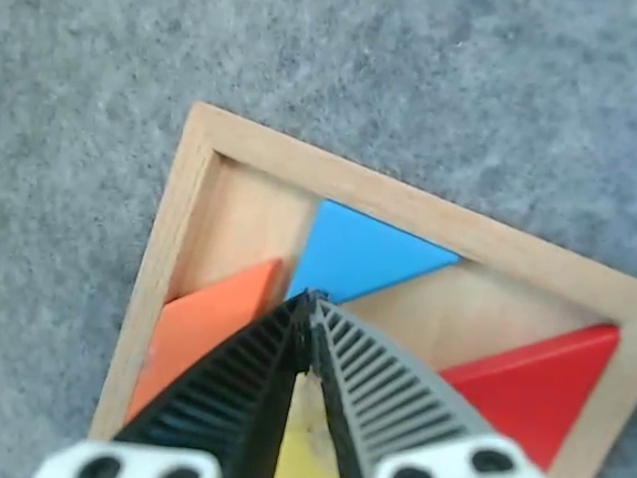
[request] What's the spatial distance between the light blue triangle at (358, 250) and the red triangle at (524, 382)? I need it in cm. Just the number.
[reply] 4.8
[request] Tell me the distance between the camera and the light blue triangle at (358, 250). I need it in cm. Just the number.
[reply] 12.2
[request] Can you tell how far the square wooden tray at (391, 194) is from the camera? I need it in cm. Just the number.
[reply] 11.9
[request] Between point (186, 407) and point (427, 263), how much farther out is the latter? I need it in cm. Just the number.
[reply] 3.0
[request] what is distance of the red triangle at (524, 382) to the camera
I need it in cm. Just the number.
[reply] 11.4
[request] Point (70, 295) is how far from the square wooden tray at (391, 194)? I need it in cm. Just the number.
[reply] 10.2
[request] Give an estimate of the distance between point (186, 407) and point (617, 336). I need it in cm. Just the number.
[reply] 9.0
